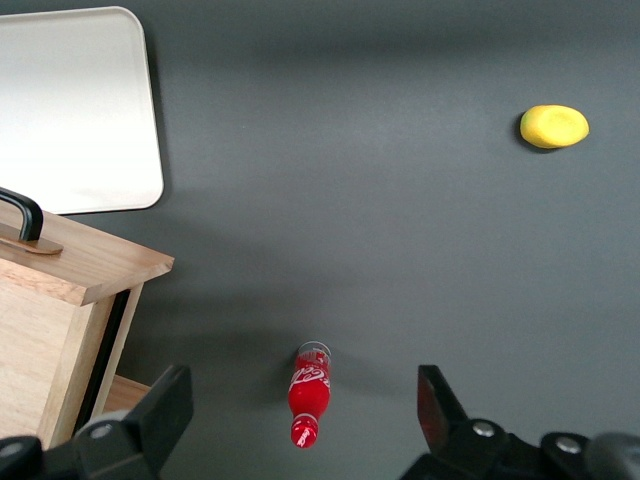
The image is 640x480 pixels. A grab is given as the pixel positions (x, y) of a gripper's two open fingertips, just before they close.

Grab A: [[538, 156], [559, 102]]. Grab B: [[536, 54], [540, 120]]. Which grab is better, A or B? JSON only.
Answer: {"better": "A", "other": "finger_hits_object"}

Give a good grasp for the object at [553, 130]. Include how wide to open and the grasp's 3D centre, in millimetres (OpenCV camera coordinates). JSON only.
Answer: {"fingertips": [[542, 155], [556, 102]], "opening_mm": 71, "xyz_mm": [303, -150, 515]}

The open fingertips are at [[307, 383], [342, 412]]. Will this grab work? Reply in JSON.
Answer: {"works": false, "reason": "misses"}

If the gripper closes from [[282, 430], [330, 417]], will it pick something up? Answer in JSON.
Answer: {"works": true}

